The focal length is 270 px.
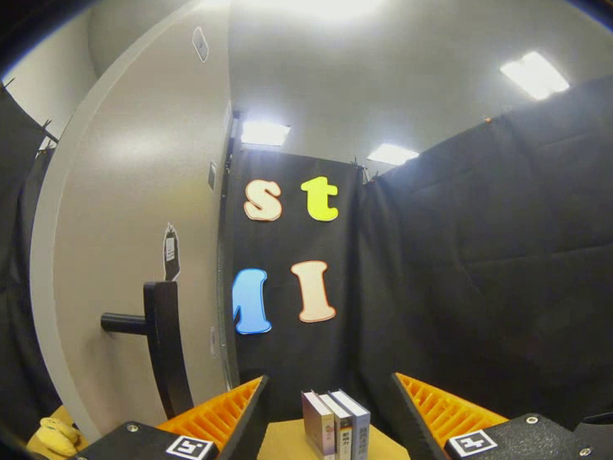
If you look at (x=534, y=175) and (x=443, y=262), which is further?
(x=443, y=262)

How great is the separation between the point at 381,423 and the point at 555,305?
0.835 meters

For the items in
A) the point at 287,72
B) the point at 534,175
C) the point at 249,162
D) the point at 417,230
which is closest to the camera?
the point at 534,175

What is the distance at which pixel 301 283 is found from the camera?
105.6 cm

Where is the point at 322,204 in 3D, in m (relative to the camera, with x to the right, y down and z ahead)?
(0.071, -0.135, 1.227)

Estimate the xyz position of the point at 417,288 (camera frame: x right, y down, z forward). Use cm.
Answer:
(39.1, 23.1, 87.5)

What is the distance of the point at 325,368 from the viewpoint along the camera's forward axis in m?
0.935

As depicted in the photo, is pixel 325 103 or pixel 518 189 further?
pixel 325 103

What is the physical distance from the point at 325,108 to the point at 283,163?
49.02 inches

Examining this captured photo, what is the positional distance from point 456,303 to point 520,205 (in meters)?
0.395

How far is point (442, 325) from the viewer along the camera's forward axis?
0.740 m

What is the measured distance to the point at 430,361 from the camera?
0.740 metres

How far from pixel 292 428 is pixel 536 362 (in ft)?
2.387

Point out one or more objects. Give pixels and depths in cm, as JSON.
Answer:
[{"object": "black cloth wall", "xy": [525, 270], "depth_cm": 52.5}]

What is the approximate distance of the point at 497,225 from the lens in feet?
2.078

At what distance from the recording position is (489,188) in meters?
0.672

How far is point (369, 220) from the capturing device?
1.190 m

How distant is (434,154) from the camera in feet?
2.962
